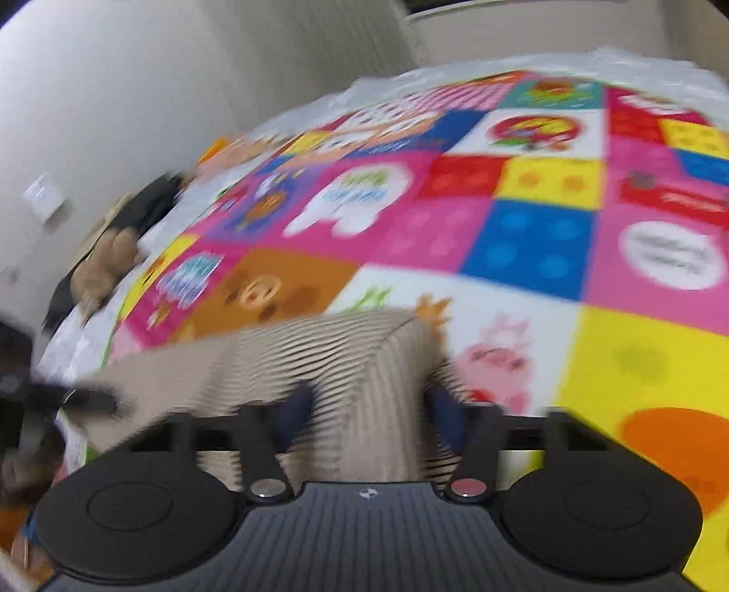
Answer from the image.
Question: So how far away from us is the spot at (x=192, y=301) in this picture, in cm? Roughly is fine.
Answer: 40

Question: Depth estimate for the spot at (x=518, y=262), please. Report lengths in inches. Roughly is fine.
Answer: 9

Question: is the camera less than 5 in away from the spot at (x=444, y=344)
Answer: no

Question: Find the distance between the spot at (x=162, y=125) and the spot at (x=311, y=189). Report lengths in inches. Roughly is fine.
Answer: 49

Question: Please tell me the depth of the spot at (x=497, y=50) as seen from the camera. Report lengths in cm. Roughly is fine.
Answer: 141

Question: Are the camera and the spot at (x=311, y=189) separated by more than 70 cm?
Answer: no

